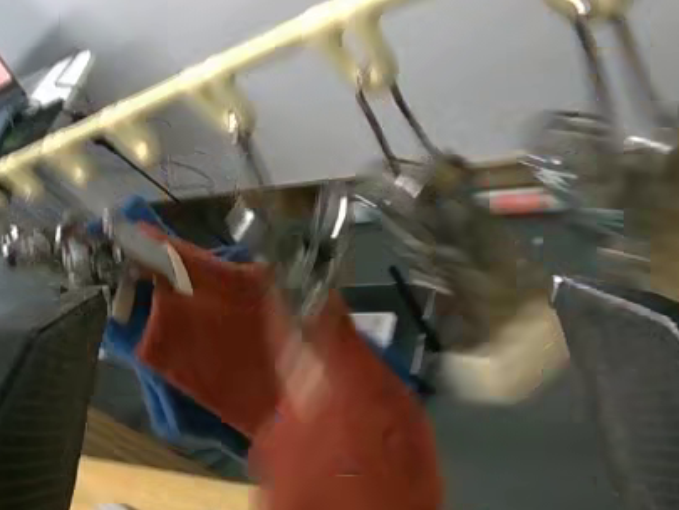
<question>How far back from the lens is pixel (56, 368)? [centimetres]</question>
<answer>approximately 7.8 centimetres</answer>
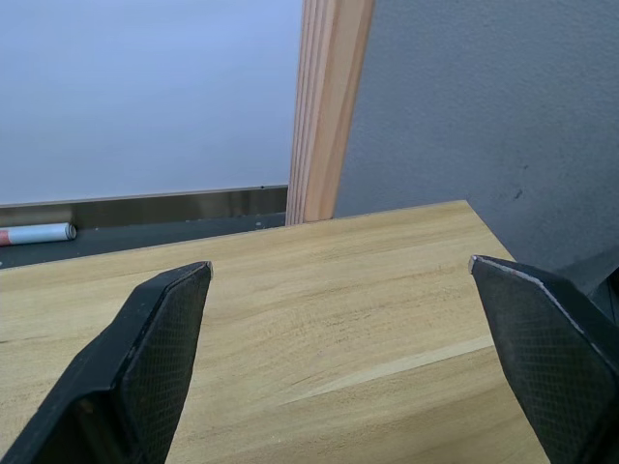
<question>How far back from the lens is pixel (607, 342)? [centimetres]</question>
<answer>approximately 6.3 centimetres</answer>
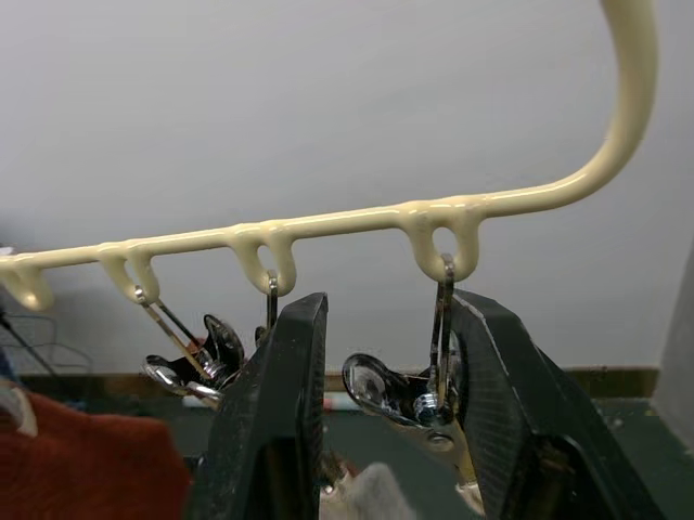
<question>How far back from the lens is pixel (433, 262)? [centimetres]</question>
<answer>approximately 10.7 centimetres</answer>
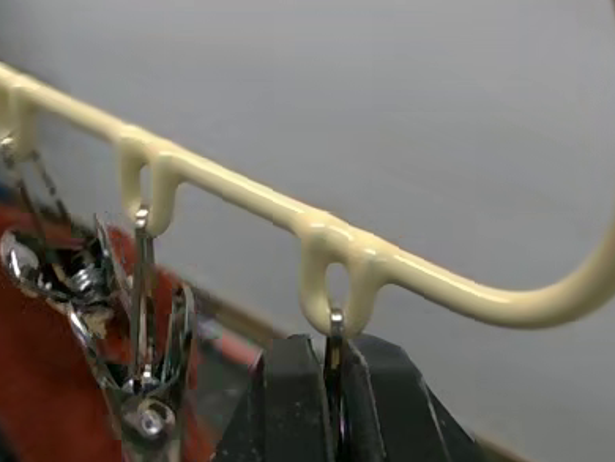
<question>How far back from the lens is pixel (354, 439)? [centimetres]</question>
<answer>approximately 7.4 centimetres</answer>
